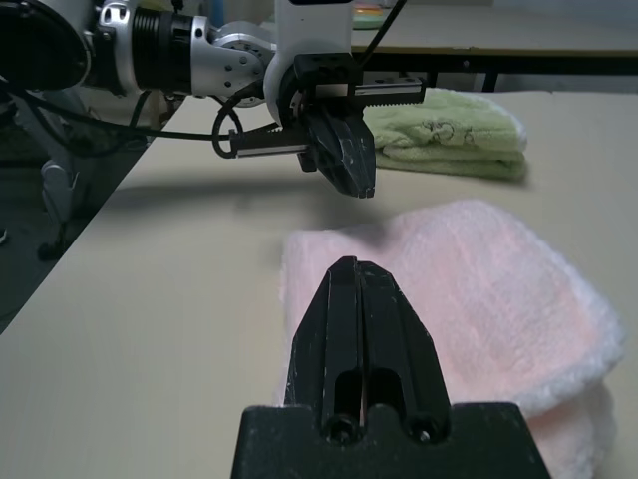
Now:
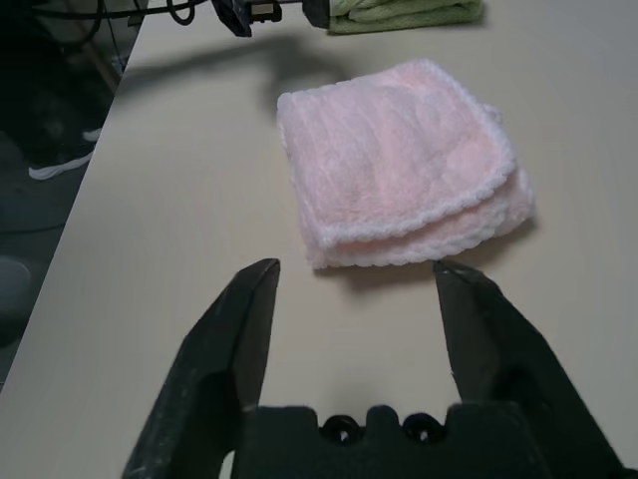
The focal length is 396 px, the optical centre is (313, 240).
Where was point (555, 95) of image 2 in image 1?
[613, 291]
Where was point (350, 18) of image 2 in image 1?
[384, 153]
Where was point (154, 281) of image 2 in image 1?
out of view
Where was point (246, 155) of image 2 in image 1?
[236, 305]
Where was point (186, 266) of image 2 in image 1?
out of view
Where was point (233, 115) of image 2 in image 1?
[234, 244]
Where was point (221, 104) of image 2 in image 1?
[224, 227]
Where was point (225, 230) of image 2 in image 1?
[180, 424]
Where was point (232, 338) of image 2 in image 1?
on the gripper
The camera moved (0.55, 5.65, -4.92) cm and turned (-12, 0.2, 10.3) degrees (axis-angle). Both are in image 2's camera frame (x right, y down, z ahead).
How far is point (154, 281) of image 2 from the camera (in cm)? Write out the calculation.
Match in image 1: out of view, so can't triangulate
Estimated depth ≈ 20.7 cm
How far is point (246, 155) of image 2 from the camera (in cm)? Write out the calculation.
Match in image 1: (236, 305)
Lens distortion: small
With the camera's turn undone = (236, 305) rotated by (12, -0.2, -10.3) degrees = (241, 235)
Shift in y = 235 − 155 = 80 px
Pixels from centre = 235 − 240 = -5 px
Depth = (focal length × move down − pixels from centre × move ahead) ÷ shift = (396 × 5.65 − (-5) × (-4.92)) ÷ 80 = (2237.4 − 24.6) ÷ 80 = 2212.8 ÷ 80 = 27.7 cm
